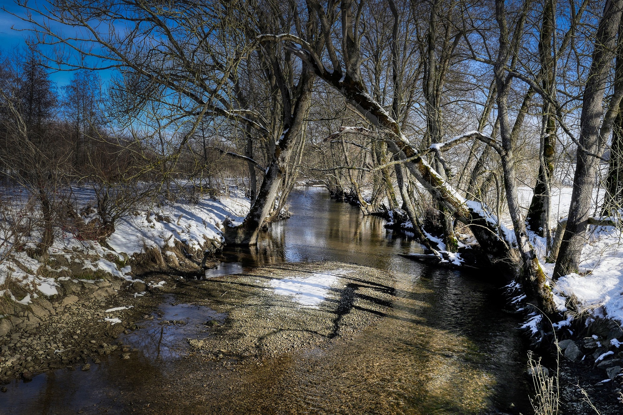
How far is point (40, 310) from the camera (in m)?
5.906
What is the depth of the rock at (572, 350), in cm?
563.7
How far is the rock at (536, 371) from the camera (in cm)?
512.9
